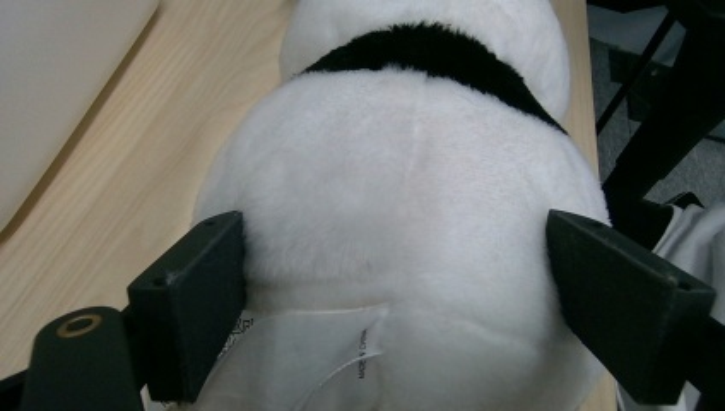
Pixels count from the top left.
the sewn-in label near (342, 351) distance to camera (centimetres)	7.7
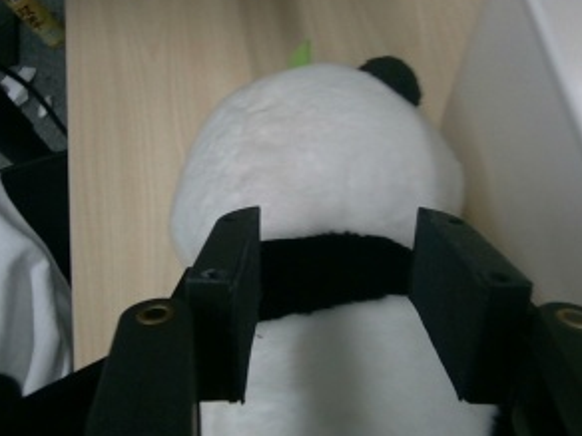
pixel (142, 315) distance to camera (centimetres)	6.8
